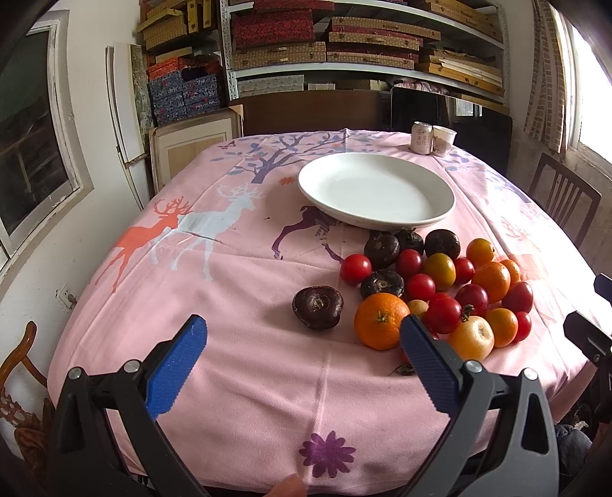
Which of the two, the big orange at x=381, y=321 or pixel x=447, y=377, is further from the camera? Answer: big orange at x=381, y=321
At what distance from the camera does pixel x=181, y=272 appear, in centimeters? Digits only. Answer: 25.6
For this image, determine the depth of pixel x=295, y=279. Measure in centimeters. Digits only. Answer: 24.8
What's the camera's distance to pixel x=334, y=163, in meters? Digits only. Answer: 0.431
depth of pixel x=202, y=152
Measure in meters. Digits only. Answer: 0.670
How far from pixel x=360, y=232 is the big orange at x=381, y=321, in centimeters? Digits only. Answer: 16.3
